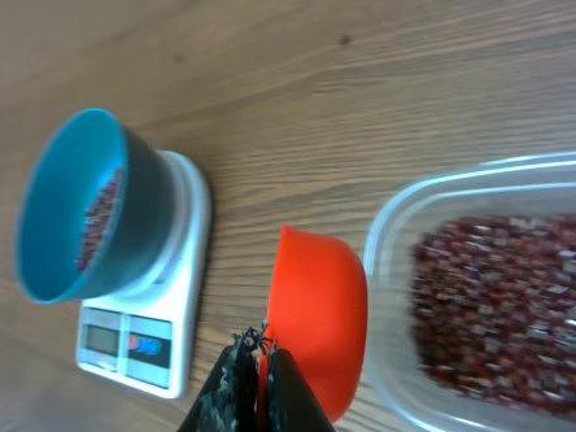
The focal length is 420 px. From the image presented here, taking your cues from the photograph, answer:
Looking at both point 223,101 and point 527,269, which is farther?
point 223,101

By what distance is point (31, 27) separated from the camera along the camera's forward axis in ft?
2.026

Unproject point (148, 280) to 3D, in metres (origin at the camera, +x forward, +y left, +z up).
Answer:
(0.358, 0.121, -0.056)

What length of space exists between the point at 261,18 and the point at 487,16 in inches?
8.62

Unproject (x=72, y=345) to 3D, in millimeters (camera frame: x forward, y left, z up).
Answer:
(461, 244, -146)

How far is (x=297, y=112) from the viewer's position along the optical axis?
35.9 cm

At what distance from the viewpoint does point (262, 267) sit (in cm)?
33.7

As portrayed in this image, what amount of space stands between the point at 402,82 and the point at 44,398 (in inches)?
19.67

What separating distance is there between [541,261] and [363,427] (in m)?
0.142

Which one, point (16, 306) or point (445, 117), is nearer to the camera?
point (445, 117)

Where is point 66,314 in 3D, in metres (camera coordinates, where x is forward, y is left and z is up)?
(0.485, 0.263, -0.117)

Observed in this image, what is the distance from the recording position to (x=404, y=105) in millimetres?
303

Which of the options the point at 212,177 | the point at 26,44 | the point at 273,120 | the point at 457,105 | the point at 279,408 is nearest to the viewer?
the point at 279,408

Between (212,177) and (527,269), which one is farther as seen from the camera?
(212,177)

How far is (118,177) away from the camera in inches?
16.06

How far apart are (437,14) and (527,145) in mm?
123

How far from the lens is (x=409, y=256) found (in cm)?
22.7

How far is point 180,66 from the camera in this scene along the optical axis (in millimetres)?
481

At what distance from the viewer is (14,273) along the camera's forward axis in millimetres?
594

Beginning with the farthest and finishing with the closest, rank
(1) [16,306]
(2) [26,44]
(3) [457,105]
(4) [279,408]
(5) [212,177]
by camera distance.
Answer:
1. (2) [26,44]
2. (1) [16,306]
3. (5) [212,177]
4. (3) [457,105]
5. (4) [279,408]

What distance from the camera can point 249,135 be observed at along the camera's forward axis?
386mm

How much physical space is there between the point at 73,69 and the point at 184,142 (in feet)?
1.190

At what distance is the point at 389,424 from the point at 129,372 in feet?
0.778
